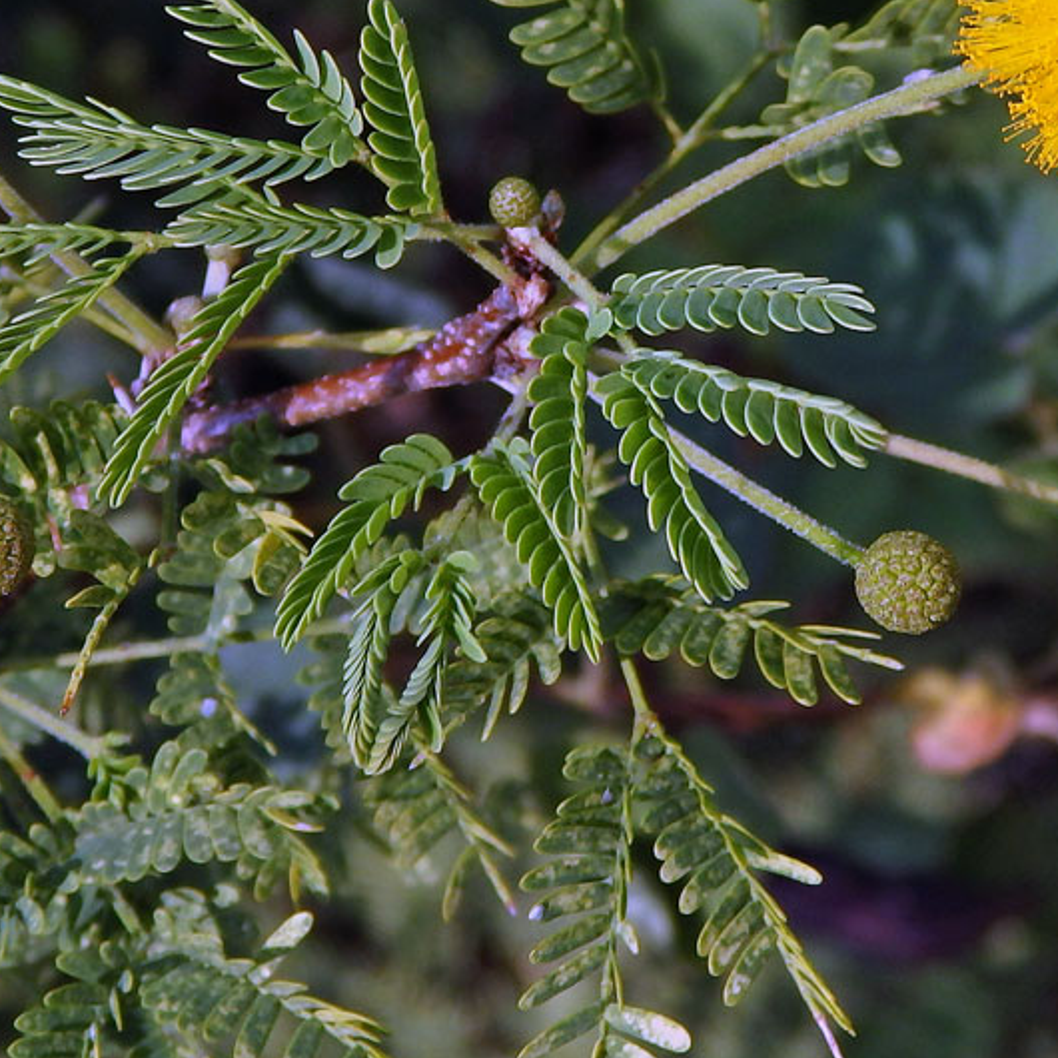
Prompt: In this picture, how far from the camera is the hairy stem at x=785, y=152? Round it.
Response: 0.07 meters

